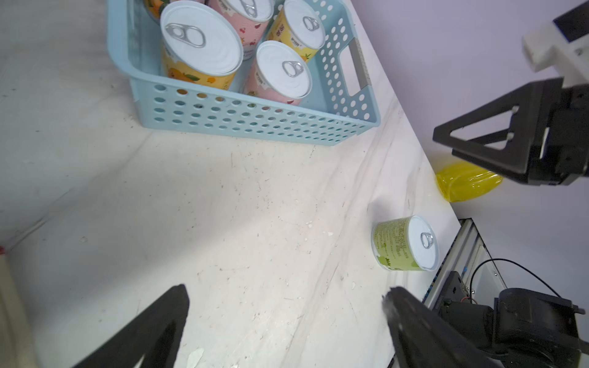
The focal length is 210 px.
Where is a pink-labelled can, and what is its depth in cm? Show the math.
Position in the image: (279, 81)
Edges: (252, 64), (311, 86)
Size in the image = sqrt((311 - 252)^2 + (86 - 64)^2) = 63 px
Actual size ≈ 7.8 cm
Distance from the camera = focal length * actual size / size in the image = 210 * 7.8 / 63 = 26.0 cm
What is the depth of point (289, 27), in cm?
28.1
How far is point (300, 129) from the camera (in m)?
0.265
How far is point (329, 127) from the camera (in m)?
0.271
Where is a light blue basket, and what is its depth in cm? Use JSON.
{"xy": [209, 110], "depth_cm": 19.4}
